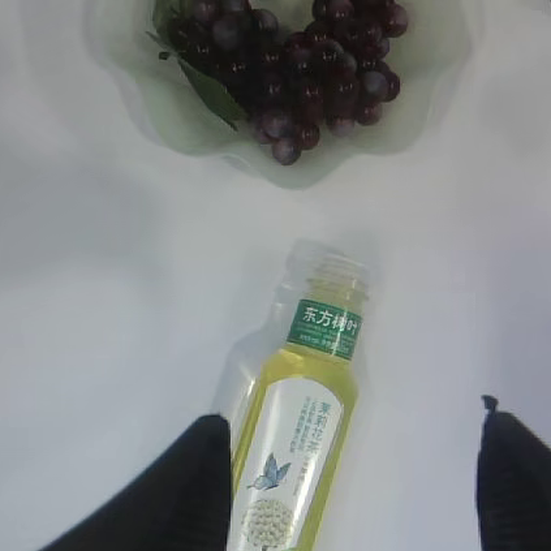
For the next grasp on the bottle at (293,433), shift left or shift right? left
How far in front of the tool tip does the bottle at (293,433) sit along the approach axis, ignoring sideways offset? approx. 19.8 centimetres
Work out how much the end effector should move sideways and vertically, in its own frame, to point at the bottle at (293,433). left 3.1 centimetres; down 12.5 centimetres
